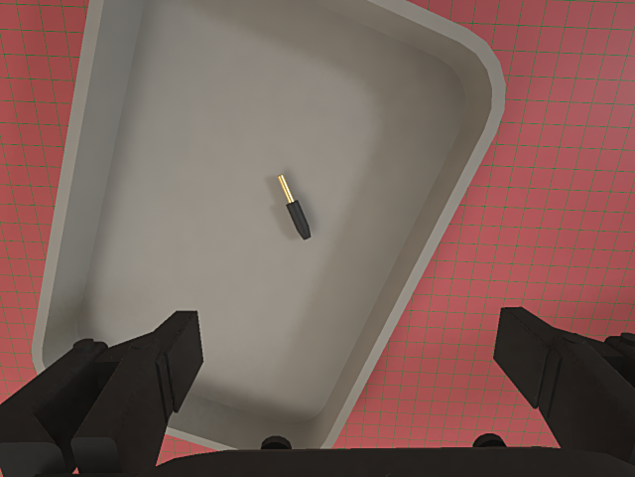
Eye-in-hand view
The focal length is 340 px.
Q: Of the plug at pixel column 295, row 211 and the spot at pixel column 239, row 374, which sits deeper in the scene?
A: the spot at pixel column 239, row 374
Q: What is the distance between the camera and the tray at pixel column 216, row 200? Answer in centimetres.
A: 21.2 centimetres
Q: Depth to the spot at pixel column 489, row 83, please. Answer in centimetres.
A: 16.2 centimetres
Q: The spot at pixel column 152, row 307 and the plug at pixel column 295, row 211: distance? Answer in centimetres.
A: 12.3 centimetres
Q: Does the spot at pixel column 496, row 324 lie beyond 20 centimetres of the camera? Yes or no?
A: yes
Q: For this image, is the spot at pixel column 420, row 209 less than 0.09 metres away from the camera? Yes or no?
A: no
